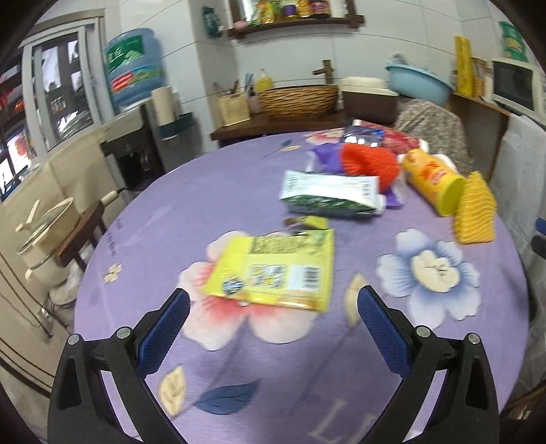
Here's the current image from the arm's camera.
The surface at x=227, y=308 has a depth from the camera of 0.191 m.
The image puts the surface at x=271, y=54 at a depth of 0.897 m.
The camera sees the surface at x=180, y=398 at a depth of 0.121 m.
In this image, the depth of the surface at x=248, y=368 is roughly 0.144 m.
The z-distance from the camera to the surface at x=263, y=376 is 0.138 m.
